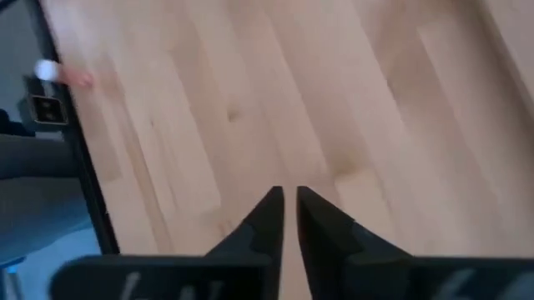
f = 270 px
<question>To line the hand up with the white cap seen at (47,67), how far left or right, and how far up or down?
1: right by 30.1cm, up by 3.3cm
2: right by 30.1cm, down by 3.3cm
3: left by 30.1cm, down by 3.3cm
4: left by 30.1cm, up by 3.3cm</question>
<answer>4</answer>
<question>Determine the axial distance between the fingertips and the white cap seen at (47,67).
1: 18.7cm
2: 27.1cm
3: 39.3cm</question>
<answer>2</answer>
